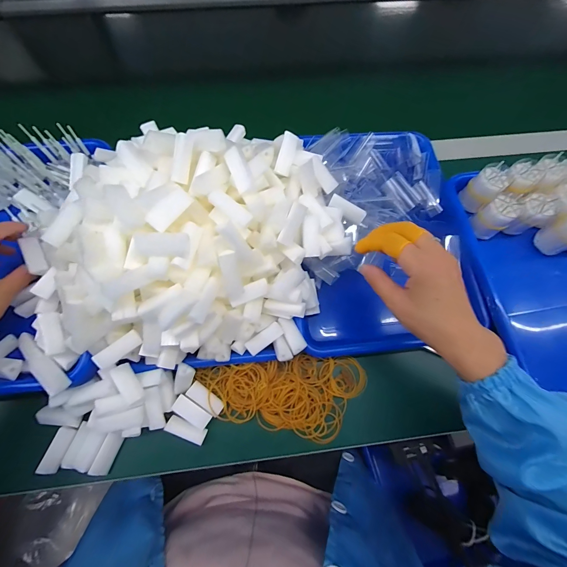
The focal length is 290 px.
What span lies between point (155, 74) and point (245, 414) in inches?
59.62

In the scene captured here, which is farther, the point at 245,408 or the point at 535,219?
the point at 535,219

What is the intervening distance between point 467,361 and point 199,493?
0.406 metres

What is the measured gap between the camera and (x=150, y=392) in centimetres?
33.0

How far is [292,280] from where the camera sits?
32.8 centimetres

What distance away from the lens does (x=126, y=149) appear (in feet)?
0.997

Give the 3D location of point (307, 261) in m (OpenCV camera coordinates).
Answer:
(0.032, -0.029, 0.383)

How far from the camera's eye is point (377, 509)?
425mm

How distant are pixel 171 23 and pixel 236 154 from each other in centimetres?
132.5

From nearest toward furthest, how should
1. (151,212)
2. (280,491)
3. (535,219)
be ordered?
(151,212) → (535,219) → (280,491)

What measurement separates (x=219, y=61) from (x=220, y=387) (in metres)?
1.492

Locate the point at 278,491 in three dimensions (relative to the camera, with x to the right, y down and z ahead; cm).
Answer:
(-0.7, 30.8, 43.4)

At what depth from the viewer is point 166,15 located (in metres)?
1.138

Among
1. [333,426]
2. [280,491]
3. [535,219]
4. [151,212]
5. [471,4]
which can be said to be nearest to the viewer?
[151,212]

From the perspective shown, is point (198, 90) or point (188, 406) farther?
point (198, 90)

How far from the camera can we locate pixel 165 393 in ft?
1.107

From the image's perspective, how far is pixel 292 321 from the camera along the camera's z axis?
1.160 ft

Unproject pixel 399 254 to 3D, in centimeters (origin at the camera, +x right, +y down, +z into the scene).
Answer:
(10.5, -2.7, 26.5)

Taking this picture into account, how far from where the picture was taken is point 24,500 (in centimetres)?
77.0

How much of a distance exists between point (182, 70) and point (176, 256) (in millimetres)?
1402

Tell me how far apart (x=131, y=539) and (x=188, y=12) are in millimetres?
1586

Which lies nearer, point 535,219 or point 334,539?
point 334,539

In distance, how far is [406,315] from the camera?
0.267 meters
